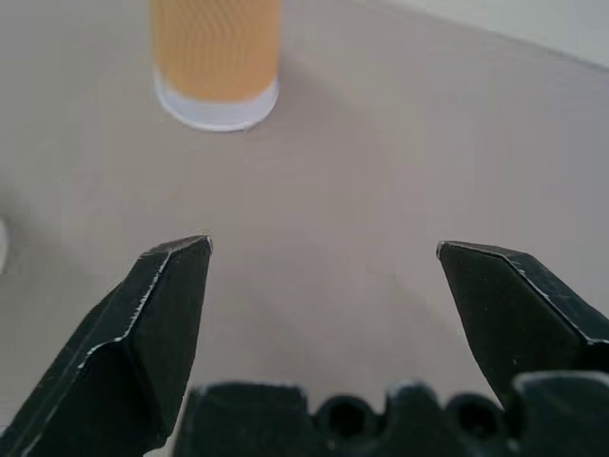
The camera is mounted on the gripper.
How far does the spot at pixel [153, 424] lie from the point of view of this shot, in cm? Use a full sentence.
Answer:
From the lens, the spot at pixel [153, 424] is about 6.5 centimetres away.
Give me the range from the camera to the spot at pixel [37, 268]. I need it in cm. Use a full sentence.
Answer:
The distance from the camera to the spot at pixel [37, 268] is 14.7 centimetres.
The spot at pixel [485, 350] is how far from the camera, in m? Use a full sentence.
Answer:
From the lens, the spot at pixel [485, 350] is about 0.081 metres away.
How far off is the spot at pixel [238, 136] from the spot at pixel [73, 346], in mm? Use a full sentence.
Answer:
The Euclidean distance from the spot at pixel [73, 346] to the spot at pixel [238, 136] measures 164 millimetres.
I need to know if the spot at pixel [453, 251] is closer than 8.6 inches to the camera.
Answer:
yes
